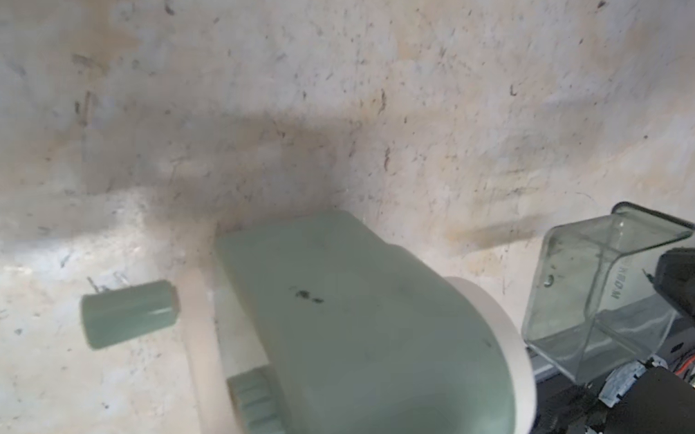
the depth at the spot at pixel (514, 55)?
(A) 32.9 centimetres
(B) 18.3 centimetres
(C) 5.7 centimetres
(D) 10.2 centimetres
B
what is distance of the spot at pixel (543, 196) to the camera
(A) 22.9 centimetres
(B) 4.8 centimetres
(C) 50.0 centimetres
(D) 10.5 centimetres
A
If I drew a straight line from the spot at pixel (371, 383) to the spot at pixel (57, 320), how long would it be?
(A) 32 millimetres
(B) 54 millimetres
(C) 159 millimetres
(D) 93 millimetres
D
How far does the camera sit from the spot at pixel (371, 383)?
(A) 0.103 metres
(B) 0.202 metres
A
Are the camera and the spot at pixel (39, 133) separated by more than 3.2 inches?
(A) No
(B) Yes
B
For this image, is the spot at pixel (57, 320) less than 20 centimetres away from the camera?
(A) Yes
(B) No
A
